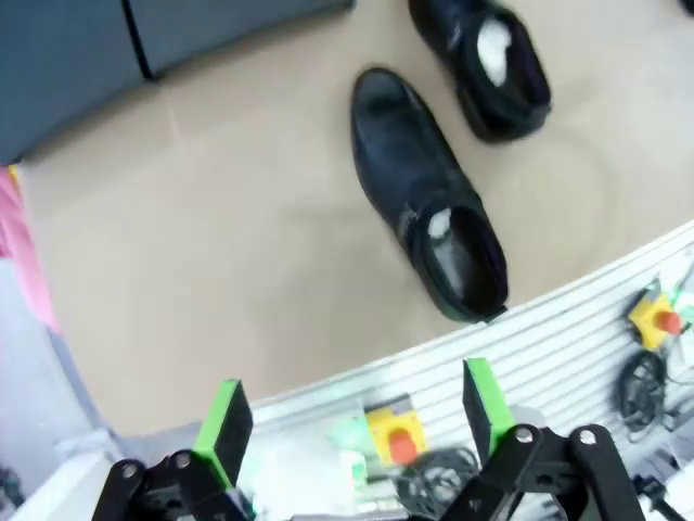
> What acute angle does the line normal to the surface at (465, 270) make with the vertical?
25 degrees
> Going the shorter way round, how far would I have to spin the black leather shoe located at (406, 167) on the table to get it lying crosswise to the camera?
67 degrees
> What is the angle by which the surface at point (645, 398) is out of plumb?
81 degrees
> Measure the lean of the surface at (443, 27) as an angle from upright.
22 degrees
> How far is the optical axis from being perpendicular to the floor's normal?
84 degrees
